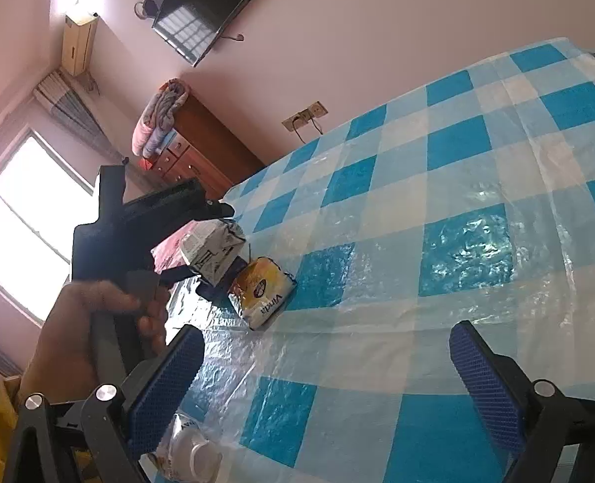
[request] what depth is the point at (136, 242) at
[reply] 228 mm
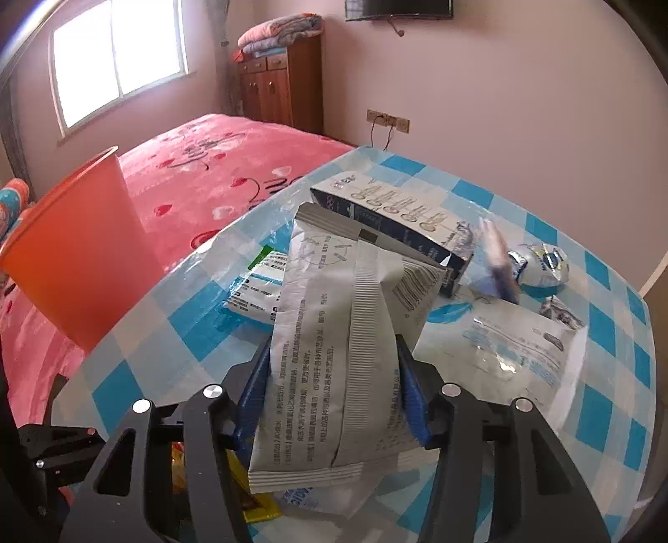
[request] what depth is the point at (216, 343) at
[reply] 172 mm
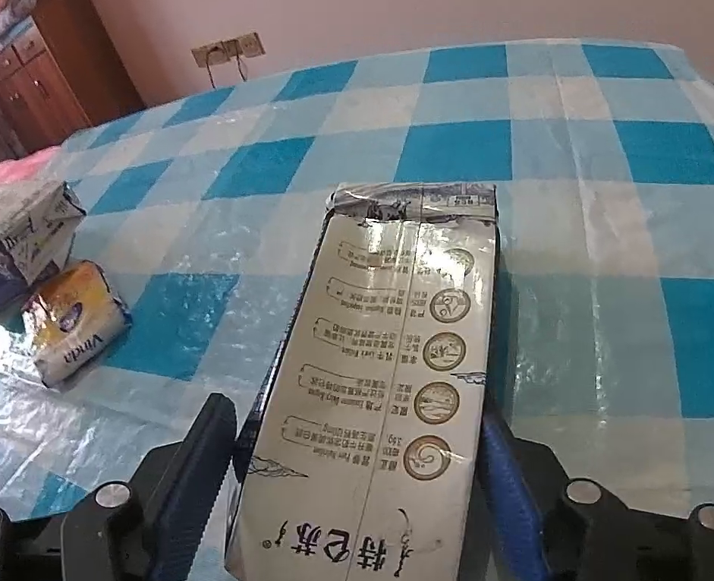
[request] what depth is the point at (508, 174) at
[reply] 201 mm
